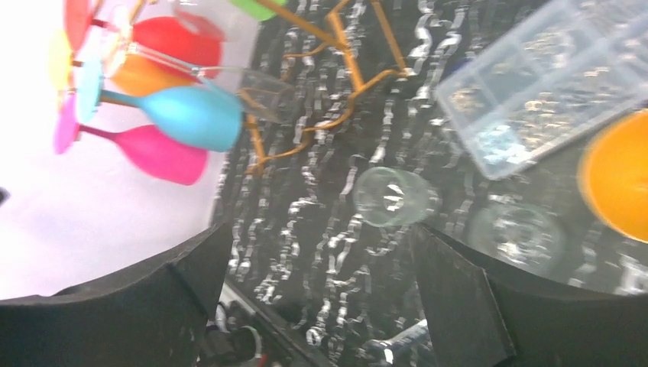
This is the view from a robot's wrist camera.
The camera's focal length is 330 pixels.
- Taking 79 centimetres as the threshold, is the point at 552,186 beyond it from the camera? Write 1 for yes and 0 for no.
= 0
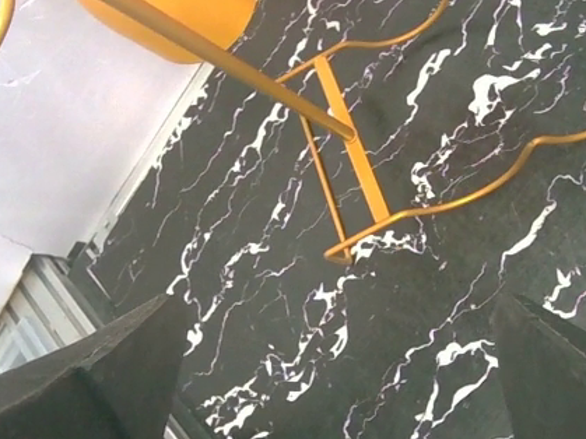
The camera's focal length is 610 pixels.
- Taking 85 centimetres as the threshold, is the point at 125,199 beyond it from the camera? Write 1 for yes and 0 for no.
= 0
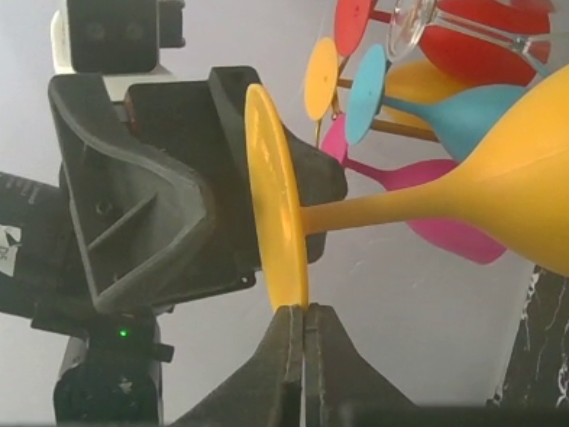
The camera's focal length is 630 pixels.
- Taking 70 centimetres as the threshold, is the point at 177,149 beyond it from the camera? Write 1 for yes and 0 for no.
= 0
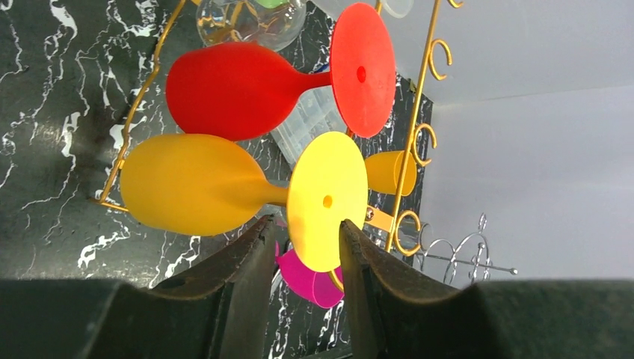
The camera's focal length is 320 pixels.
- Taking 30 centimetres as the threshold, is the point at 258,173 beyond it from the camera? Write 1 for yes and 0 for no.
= 0
